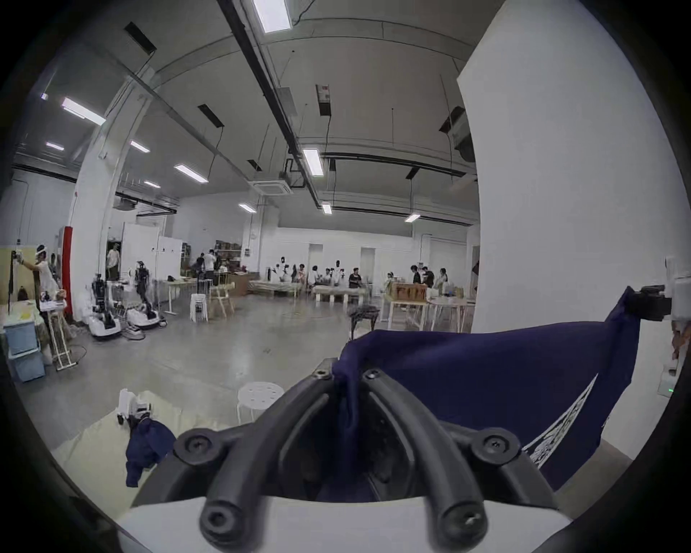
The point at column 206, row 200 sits 695.1 cm from the camera.
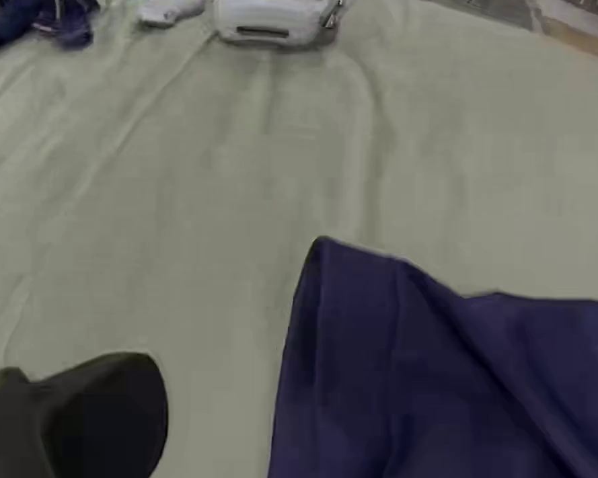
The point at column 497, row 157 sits 39.5 cm from the camera.
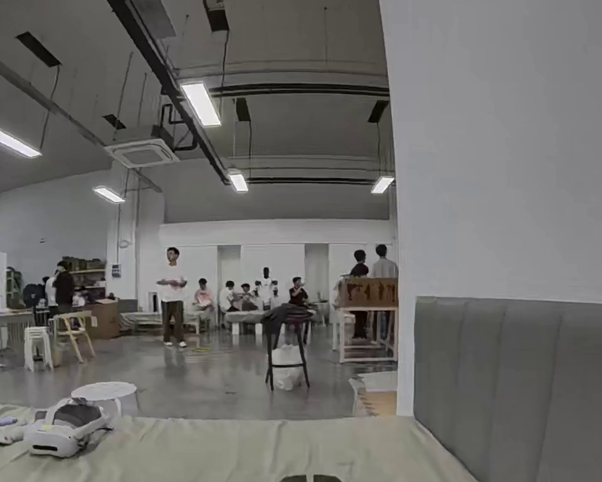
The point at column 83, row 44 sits 498.1 cm from the camera.
